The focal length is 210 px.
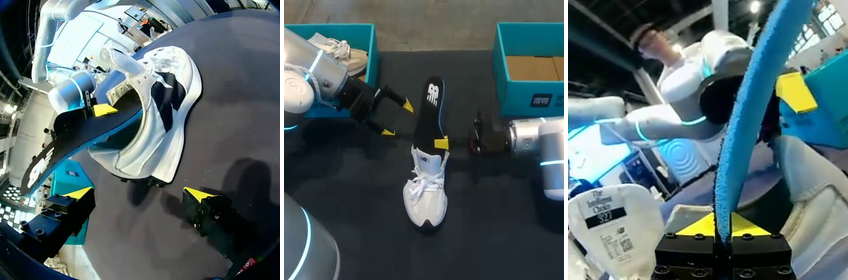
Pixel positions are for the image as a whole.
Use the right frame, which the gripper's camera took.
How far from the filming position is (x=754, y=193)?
389 millimetres

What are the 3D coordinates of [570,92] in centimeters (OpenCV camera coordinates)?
(-455.7, -155.0, 550.4)

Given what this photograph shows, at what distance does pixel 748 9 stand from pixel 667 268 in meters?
8.15

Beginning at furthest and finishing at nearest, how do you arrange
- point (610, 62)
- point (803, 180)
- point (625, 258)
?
point (610, 62) > point (625, 258) > point (803, 180)

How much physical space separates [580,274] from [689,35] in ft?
23.99

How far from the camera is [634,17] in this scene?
4.91 metres

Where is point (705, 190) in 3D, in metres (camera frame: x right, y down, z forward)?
(-0.009, 0.167, 0.659)

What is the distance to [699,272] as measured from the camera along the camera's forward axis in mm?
70

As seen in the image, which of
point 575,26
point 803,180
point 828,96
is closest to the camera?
point 803,180

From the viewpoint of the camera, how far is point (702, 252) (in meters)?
0.07

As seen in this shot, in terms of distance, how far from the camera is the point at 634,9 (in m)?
4.60

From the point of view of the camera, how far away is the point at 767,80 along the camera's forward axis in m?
0.07

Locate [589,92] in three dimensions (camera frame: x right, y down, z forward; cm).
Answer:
(-412.5, -164.1, 612.7)

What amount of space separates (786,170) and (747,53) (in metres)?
0.25

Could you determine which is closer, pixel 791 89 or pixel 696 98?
pixel 791 89

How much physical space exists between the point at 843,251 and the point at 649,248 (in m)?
0.16

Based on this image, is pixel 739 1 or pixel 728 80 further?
pixel 739 1

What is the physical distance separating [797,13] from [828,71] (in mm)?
273

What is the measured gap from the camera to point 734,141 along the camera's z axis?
86 mm

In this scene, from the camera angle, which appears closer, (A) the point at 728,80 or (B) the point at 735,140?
(B) the point at 735,140

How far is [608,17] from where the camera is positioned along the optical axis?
4.33 metres

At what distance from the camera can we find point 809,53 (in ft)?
20.64

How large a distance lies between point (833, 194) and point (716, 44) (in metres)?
0.33
